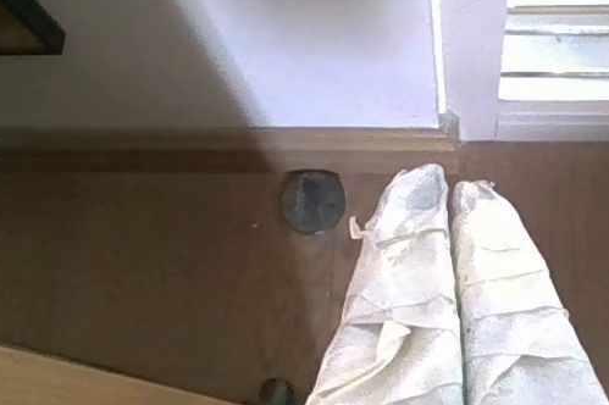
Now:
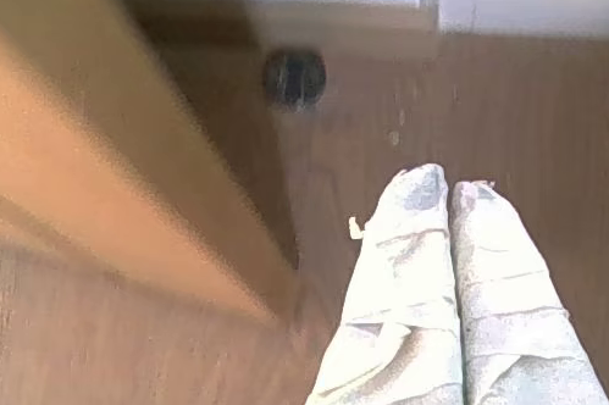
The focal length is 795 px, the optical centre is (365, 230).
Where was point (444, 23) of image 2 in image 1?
[466, 140]
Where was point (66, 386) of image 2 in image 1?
out of view
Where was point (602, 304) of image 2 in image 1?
out of view
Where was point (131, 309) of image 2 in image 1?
out of view
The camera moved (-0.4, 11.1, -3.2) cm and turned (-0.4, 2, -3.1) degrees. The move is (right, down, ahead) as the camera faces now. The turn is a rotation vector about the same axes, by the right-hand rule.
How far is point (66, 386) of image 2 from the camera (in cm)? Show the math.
Match in image 1: out of view, so can't triangulate
Estimated depth ~ 70.2 cm
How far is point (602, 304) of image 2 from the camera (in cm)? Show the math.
Match in image 1: out of view, so can't triangulate
Estimated depth ~ 69.8 cm
